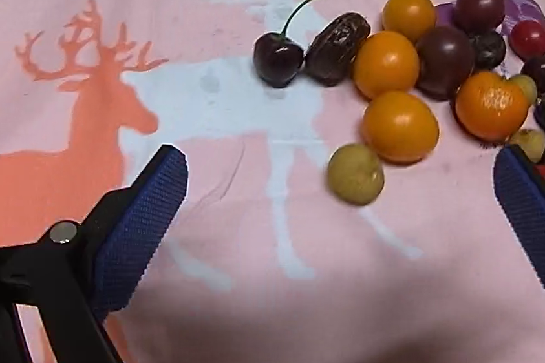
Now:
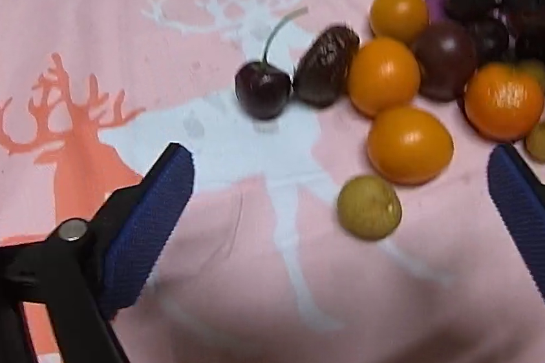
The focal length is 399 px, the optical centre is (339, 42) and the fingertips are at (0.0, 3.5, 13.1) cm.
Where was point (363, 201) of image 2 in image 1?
[351, 165]
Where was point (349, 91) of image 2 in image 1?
[354, 74]
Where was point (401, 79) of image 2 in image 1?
[401, 69]
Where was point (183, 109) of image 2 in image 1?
[203, 66]
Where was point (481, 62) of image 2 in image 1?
[477, 69]
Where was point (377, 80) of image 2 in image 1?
[381, 66]
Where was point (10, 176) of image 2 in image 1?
[32, 99]
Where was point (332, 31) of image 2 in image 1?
[347, 17]
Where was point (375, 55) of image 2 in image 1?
[382, 45]
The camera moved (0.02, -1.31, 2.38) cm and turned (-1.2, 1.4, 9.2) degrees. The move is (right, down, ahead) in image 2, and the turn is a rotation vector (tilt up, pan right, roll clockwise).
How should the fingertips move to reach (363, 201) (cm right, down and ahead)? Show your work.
Match in image 1: (351, 165)
Lens distortion: too large to triangulate
Depth by eye ≈ 14.7 cm
Right of the camera ≈ 1.0 cm
Down from the camera ≈ 6.2 cm
Offset = (right, down, depth) − fingertips = (1.0, 6.2, 14.7) − (0.0, 3.5, 13.1) = (1.0, 2.7, 1.6) cm
Would closing now pinch that exact spot? no
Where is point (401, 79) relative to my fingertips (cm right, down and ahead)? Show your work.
Match in image 1: (401, 69)
Lens distortion: small
Without the rotation = (401, 69) rotated by (1.2, -1.4, -9.2) degrees = (394, 51)
Shift in y = 51 − 79 = -28 px
Pixels from centre = 51 − 42 = 9 px
Depth = (focal length × move down − pixels from centre × move ahead) / shift = (399 × (-1.31) − 9 × 2.38) / (-28) = (-522.69 − 21.42) / (-28) = -544.11 / (-28) = 19.4 cm
Right of the camera = (x − centre x) × depth / focal length = (401 − 339) × 19.4 / 399 = 3.0 cm
Down from the camera = (y − centre y) × depth / focal length = (79 − 42) × 19.4 / 399 = 1.8 cm
Offset = (right, down, depth) − fingertips = (3.0, 1.8, 19.4) − (0.0, 3.5, 13.1) = (3.0, -1.7, 6.3) cm
Would closing now pinch that exact spot? no
